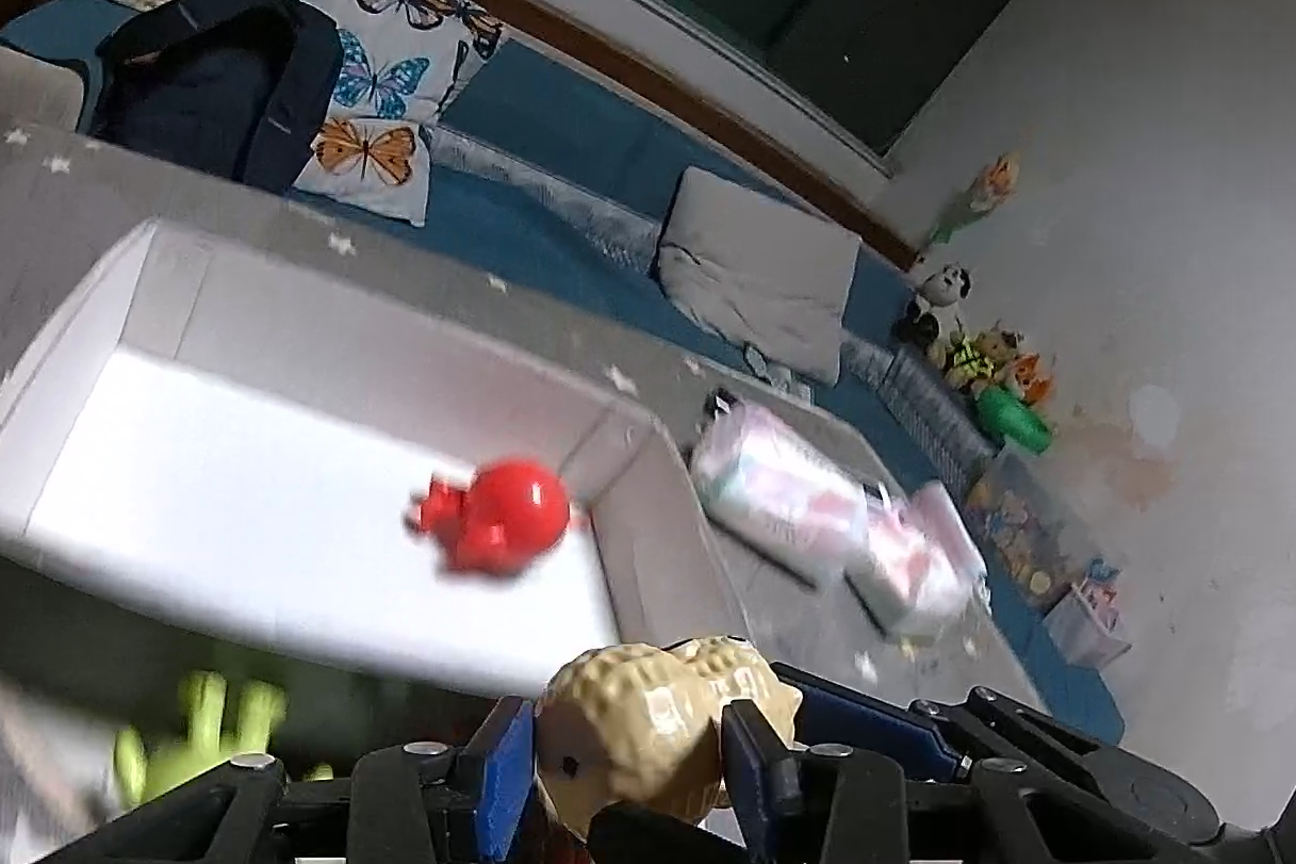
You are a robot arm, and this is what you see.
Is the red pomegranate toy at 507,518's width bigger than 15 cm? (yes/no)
No

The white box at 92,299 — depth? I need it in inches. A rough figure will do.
9

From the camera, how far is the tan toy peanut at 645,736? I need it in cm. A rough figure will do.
15

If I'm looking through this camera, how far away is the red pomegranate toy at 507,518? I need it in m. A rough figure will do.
0.34

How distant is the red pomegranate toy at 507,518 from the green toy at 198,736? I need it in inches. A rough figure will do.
7

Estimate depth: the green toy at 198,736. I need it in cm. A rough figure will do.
19

